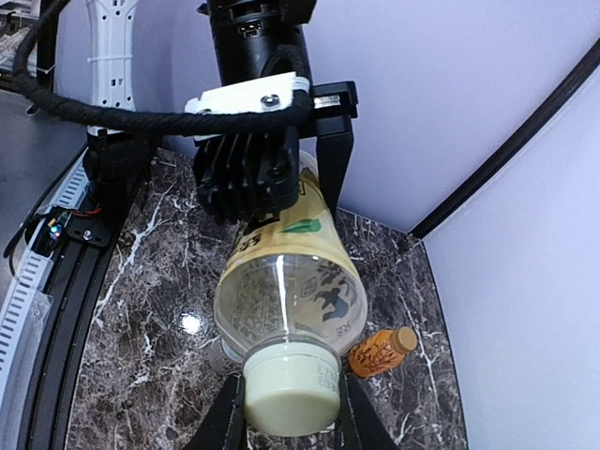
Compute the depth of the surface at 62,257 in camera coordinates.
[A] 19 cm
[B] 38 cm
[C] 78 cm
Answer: [B] 38 cm
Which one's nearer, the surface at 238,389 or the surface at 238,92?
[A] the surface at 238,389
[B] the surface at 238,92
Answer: [A] the surface at 238,389
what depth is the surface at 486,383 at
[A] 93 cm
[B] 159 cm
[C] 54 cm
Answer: [C] 54 cm
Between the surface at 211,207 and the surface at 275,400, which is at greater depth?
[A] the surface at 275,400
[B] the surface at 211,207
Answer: [B] the surface at 211,207
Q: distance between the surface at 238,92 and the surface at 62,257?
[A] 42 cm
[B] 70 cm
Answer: [A] 42 cm
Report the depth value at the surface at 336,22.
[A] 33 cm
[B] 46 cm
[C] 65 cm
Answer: [B] 46 cm
